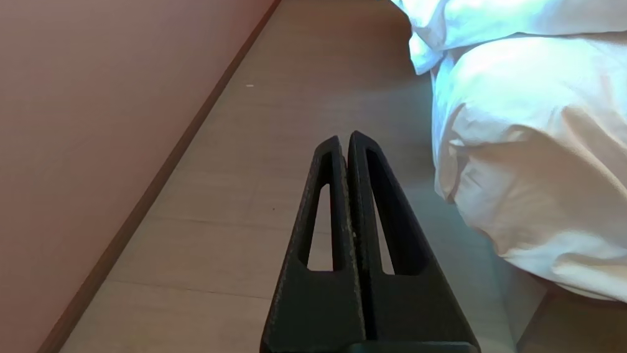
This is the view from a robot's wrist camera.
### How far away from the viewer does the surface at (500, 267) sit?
0.855 meters.

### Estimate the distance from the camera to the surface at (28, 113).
0.668 meters.

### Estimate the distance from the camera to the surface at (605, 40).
0.453 meters.

